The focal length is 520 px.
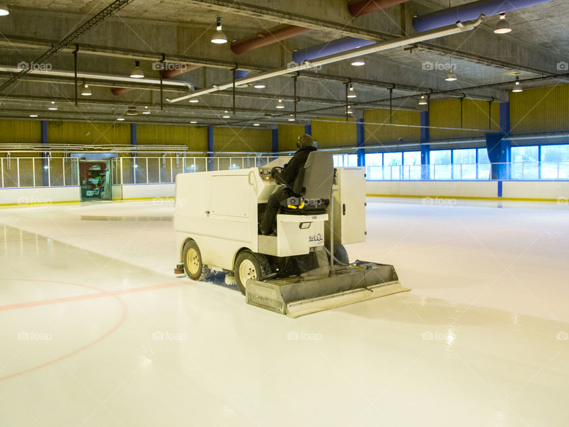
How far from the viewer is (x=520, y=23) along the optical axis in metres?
15.4

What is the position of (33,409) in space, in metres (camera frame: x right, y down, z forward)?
(-1.75, 1.37, 3.68)

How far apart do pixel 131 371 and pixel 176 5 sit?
10246 millimetres

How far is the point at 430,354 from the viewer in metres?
4.65

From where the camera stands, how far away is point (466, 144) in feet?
106

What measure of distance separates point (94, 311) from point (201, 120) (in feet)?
107

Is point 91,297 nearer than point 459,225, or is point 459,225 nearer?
point 91,297

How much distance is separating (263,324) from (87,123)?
3612 cm

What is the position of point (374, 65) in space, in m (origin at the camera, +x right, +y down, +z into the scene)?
(3.46, -5.68, 20.10)

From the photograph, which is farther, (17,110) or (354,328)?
(17,110)

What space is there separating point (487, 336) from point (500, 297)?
6.07 ft

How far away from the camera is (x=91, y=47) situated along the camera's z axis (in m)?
13.4

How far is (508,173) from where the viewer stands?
2820 centimetres

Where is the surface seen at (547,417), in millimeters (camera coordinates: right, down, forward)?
(1726, 1339, 3409)

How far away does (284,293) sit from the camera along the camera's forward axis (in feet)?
20.0

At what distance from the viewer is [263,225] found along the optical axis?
260 inches

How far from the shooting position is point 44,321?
6.02 m

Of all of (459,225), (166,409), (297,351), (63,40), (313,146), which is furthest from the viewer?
(459,225)

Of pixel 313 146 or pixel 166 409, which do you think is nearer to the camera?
pixel 166 409

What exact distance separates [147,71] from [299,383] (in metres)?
16.2

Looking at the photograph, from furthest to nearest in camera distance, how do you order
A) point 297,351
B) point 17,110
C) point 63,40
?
point 17,110
point 63,40
point 297,351

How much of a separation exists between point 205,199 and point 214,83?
12.9 metres

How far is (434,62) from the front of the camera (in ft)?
68.6
